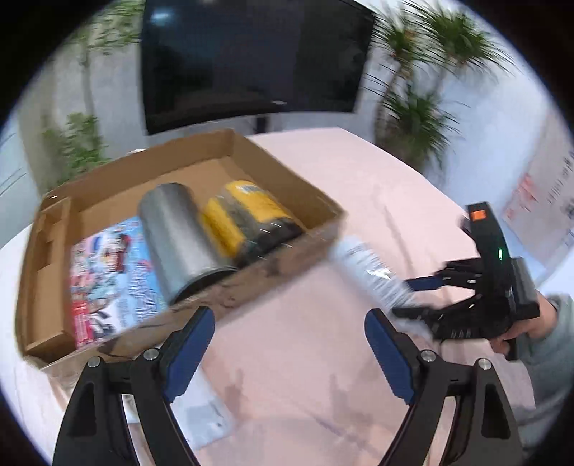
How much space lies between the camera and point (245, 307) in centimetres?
25.6

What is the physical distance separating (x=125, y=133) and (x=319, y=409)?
1210 millimetres

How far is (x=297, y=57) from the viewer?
0.68 meters

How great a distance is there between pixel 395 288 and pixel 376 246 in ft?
0.35

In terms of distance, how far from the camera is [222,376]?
0.20 meters

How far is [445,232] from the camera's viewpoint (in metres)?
0.40

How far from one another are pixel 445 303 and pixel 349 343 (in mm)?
180

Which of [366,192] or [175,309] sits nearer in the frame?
[175,309]

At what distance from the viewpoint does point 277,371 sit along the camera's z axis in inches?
8.22

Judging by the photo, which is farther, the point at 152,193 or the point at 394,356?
the point at 152,193

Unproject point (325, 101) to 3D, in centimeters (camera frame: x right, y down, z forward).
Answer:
(18.3, -70.3, 90.0)

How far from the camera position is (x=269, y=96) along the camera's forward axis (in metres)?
0.77

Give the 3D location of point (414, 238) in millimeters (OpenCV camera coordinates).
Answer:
(246, -13, 376)

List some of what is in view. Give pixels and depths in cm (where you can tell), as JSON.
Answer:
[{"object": "dark screen", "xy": [251, 57], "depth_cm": 60.5}, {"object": "picture book", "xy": [111, 272]}, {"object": "jar", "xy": [248, 219], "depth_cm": 24.8}, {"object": "bottle", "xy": [370, 269]}, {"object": "tabletop", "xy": [359, 179], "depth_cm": 49.5}, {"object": "steel cup", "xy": [179, 237], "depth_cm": 22.9}]

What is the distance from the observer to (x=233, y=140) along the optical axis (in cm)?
43.9

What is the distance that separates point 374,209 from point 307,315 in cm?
27.2

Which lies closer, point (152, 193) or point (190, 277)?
point (190, 277)

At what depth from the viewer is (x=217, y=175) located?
1.366ft
